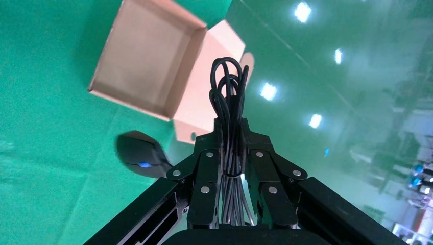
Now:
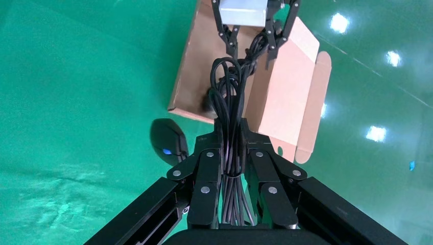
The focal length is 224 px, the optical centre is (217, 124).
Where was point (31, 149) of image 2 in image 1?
out of view
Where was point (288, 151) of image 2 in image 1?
hidden
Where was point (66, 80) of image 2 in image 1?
out of view
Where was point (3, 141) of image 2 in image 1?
out of view
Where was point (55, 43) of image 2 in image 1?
out of view
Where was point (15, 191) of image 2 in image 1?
out of view
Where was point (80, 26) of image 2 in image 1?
out of view
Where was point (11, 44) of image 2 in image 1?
out of view
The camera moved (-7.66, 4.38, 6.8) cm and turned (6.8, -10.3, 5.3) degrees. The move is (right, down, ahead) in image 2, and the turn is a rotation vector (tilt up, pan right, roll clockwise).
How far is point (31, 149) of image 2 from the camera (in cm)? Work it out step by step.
In image 1: out of view, so can't triangulate
Depth by eye ~ 35.4 cm
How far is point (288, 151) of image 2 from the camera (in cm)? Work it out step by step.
In image 1: hidden, so can't triangulate
Depth by eye ~ 55.4 cm
